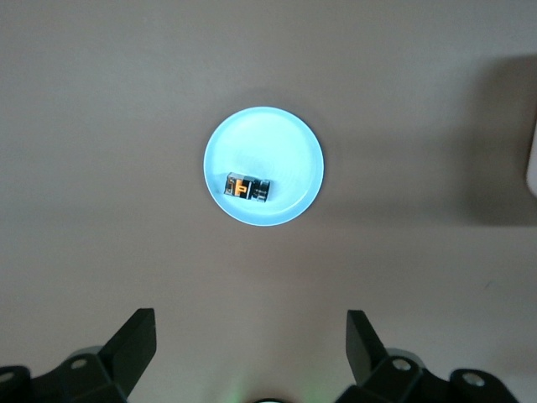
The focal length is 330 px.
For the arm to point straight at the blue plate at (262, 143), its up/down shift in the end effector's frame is 13cm up.
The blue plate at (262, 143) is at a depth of 51cm.
